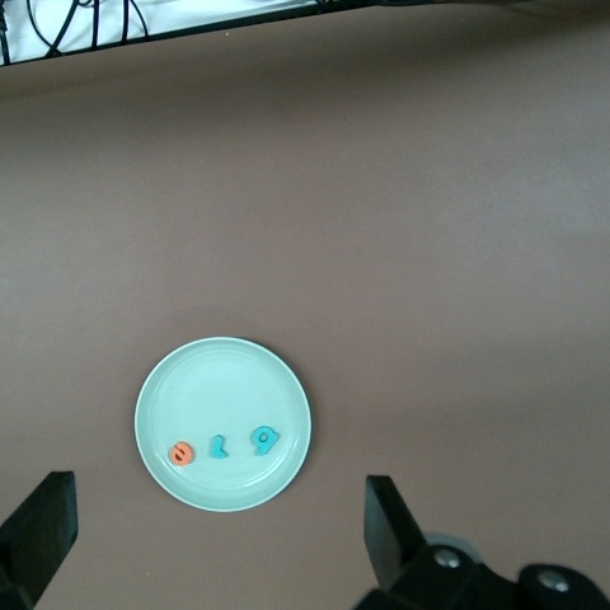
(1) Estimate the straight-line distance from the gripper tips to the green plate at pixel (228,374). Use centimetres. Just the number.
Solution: 40.7
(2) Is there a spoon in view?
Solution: No, there is no spoon in view.
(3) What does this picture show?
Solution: A round mint-green plate holding one orange and two blue number- or letter-shaped pieces sits on a plain brownish surface, with dark gripper parts at the bottom and some black wires at the top left.
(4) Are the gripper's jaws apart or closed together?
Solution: The jaws are wide apart.
